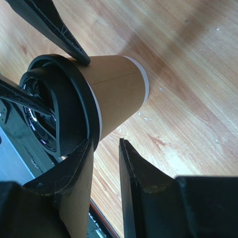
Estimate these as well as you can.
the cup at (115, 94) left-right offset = right: 0.8 cm
